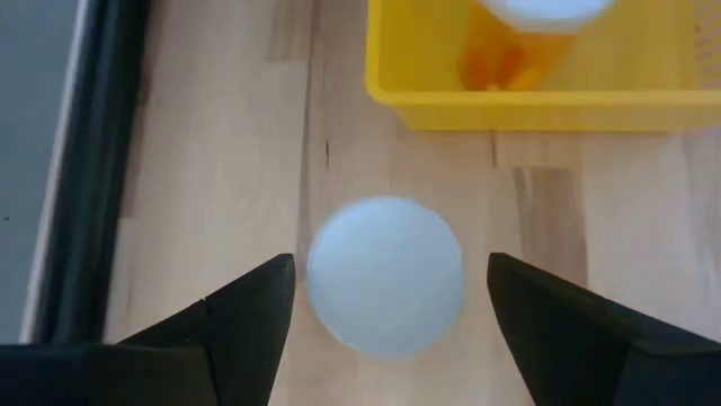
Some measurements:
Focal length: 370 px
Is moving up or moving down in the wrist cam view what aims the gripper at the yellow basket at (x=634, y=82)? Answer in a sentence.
Shift up.

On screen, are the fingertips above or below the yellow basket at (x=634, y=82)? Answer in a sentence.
In the image, the fingertips are below the yellow basket at (x=634, y=82).

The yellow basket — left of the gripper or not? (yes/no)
No

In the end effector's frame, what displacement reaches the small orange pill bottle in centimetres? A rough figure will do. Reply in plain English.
About 4 centimetres to the right, 7 centimetres up and 3 centimetres forward.

